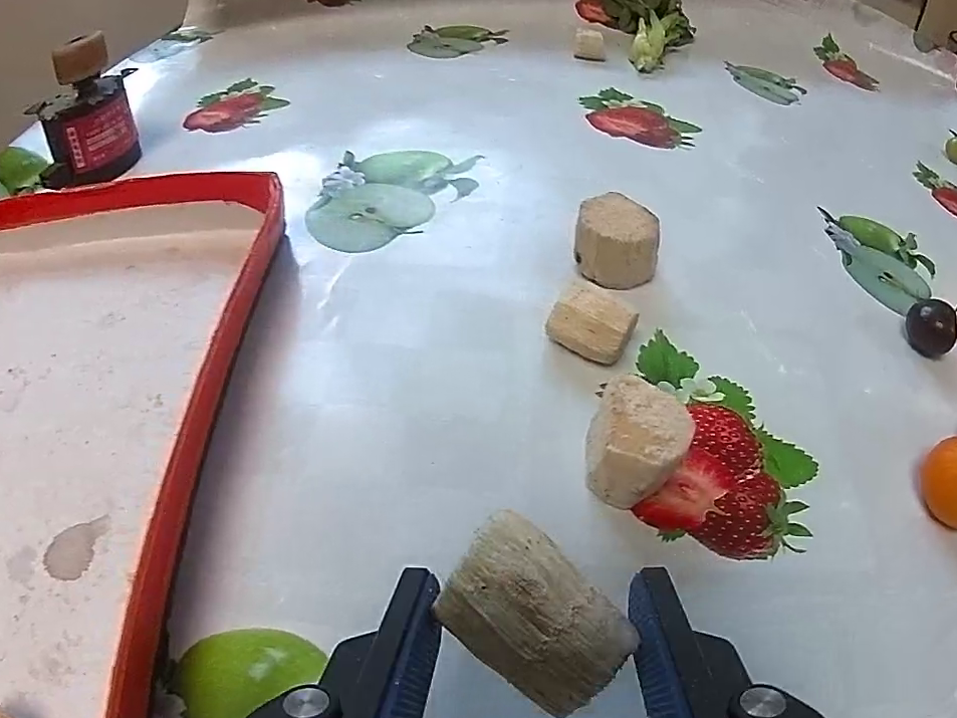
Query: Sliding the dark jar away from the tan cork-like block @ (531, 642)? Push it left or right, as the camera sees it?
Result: left
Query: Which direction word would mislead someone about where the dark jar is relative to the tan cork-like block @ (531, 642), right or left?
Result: right
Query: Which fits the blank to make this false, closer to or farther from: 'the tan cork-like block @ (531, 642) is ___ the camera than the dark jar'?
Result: farther from
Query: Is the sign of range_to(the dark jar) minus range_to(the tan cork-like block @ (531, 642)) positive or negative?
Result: positive
